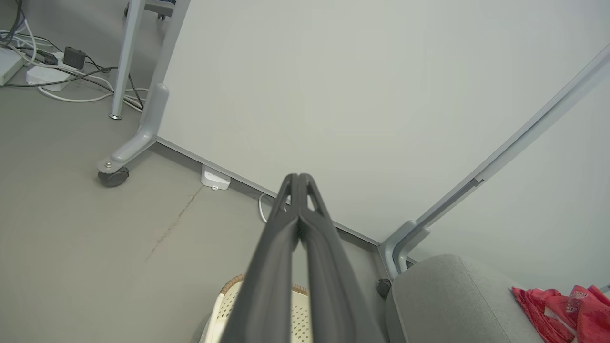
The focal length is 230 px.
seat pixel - [452, 299]
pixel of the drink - Can't see any drink
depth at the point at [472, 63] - 58.7 cm
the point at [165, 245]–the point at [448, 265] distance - 72.4 cm
